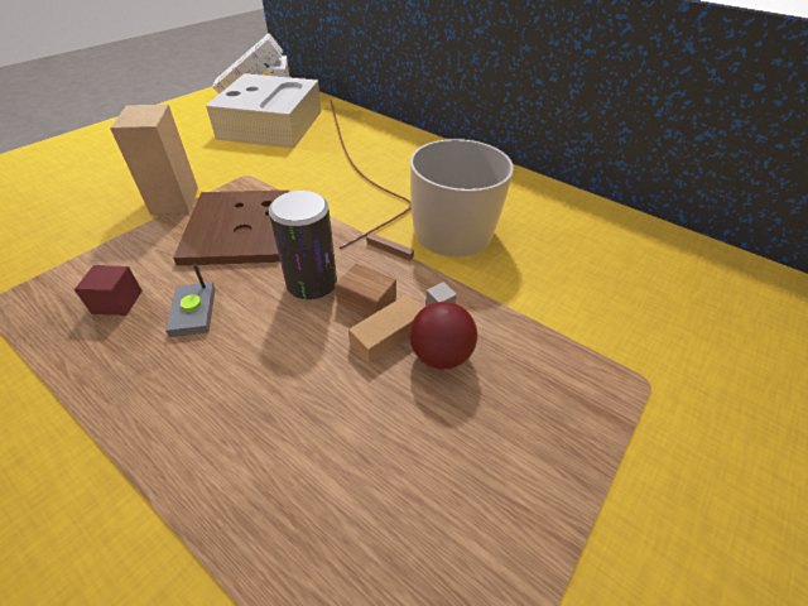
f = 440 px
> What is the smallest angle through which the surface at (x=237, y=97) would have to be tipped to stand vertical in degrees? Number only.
86
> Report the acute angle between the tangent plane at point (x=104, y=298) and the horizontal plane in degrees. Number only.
90
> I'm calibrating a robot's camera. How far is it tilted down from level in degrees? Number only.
46
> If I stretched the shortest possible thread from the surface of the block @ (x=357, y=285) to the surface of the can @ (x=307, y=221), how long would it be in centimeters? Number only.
1.5
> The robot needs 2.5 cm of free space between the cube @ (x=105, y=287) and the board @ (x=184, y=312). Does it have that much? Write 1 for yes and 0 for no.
1
